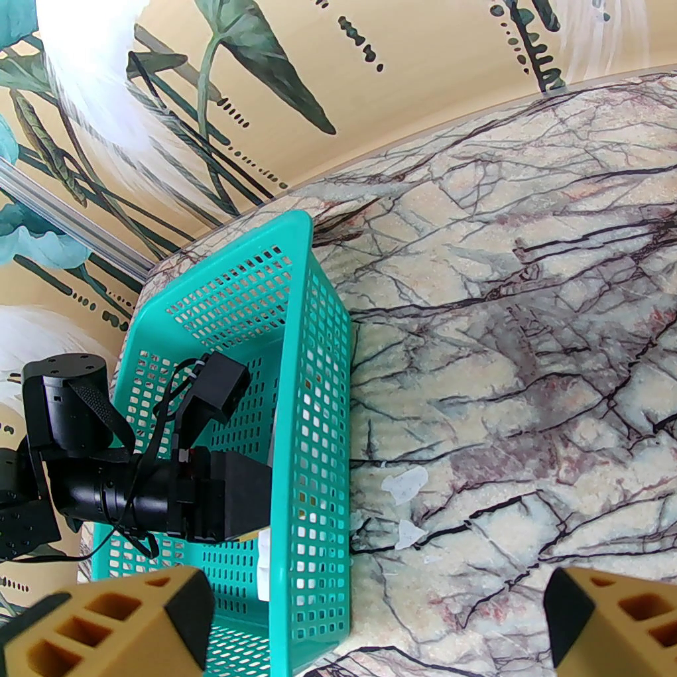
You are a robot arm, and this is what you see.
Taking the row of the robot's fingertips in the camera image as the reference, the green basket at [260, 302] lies above it.
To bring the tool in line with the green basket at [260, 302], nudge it left.
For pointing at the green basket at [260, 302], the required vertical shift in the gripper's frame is down.
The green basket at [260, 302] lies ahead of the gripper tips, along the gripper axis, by 31.3 centimetres.
